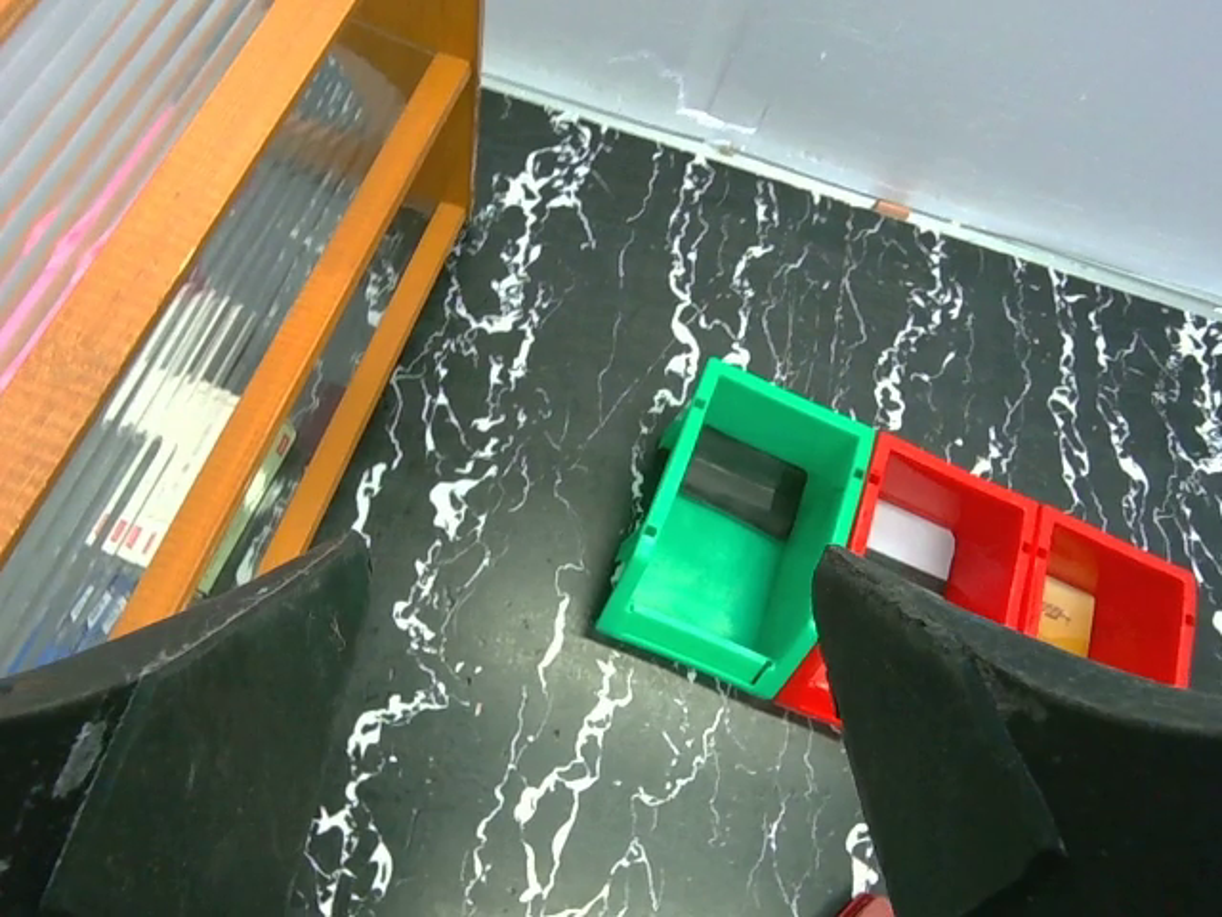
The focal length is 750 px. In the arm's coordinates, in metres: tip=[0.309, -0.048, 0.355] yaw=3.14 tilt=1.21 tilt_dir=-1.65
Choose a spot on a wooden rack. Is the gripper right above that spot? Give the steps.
Wooden rack: pixel (289, 289)
Going straight down, the gripper lands at: (487, 668)
Error right in the image ≈ -0.113 m
Error up in the image ≈ 0.164 m
Image right, in the arm's axes = (cos(yaw), sin(yaw)) = (cos(3.14), sin(3.14)) = (-1.000, 0.002)
Image up, in the arm's axes = (-sin(yaw), cos(yaw)) = (-0.002, -1.000)
Move = error right × image right + error up × image up = -0.113 × (-1.000, 0.002) + 0.164 × (-0.002, -1.000) = (0.113, -0.164) m
New position = tip + move = (0.309, -0.048) + (0.113, -0.164) = (0.422, -0.212) m
Distance to move = √(0.113² + (-0.164)²) = 0.199 m
Lined up (within 0.02 m)? 0.199 ≥ 0.02, so no
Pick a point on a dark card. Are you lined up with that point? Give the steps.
Dark card: pixel (739, 486)
Going straight down, the gripper lands at: (487, 668)
Error right in the image ≈ 0.169 m
Error up in the image ≈ 0.127 m
Image right, in the arm's axes = (cos(yaw), sin(yaw)) = (cos(3.14), sin(3.14)) = (-1.000, 0.002)
Image up, in the arm's axes = (-sin(yaw), cos(yaw)) = (-0.002, -1.000)
Move = error right × image right + error up × image up = 0.169 × (-1.000, 0.002) + 0.127 × (-0.002, -1.000) = (-0.169, -0.127) m
New position = tip + move = (0.309, -0.048) + (-0.169, -0.127) = (0.140, -0.175) m
Distance to move = √((-0.169)² + (-0.127)²) = 0.211 m
Lined up (within 0.02 m)? 0.211 ≥ 0.02, so no
